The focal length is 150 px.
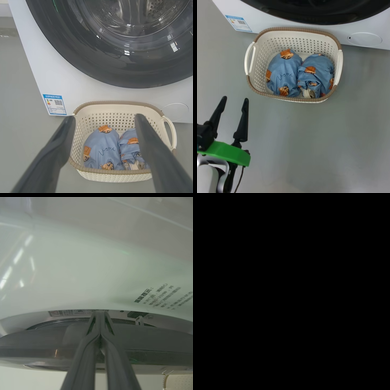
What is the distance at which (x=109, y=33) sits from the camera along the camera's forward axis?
1.257 feet

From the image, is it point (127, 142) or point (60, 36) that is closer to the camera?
point (60, 36)

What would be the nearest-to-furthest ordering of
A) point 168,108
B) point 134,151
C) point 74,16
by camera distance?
point 74,16 < point 134,151 < point 168,108

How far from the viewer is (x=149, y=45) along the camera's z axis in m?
0.38

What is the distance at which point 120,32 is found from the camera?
38.6 cm

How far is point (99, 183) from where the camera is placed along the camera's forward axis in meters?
0.45

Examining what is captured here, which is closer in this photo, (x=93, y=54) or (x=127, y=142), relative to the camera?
(x=93, y=54)

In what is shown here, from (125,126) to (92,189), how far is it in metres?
0.22

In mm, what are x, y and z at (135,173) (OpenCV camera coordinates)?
(87, 173, 340)

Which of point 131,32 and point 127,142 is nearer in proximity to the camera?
point 131,32

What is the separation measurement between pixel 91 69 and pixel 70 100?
0.19 m

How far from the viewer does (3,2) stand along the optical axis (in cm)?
102.3

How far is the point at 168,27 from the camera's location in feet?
1.18

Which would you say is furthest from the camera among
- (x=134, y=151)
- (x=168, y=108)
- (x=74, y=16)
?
(x=168, y=108)

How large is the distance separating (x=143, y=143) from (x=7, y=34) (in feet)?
4.29

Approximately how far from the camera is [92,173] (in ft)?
1.18

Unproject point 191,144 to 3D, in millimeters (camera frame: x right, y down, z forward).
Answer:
(344, 176, 529)

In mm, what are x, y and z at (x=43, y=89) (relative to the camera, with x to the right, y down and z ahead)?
(-175, -24, 521)

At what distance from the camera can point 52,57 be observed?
425 mm

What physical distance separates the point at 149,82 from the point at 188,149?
0.31 metres

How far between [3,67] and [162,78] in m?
0.87

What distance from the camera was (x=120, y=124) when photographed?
1.794ft

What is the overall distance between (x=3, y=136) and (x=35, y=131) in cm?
11.2
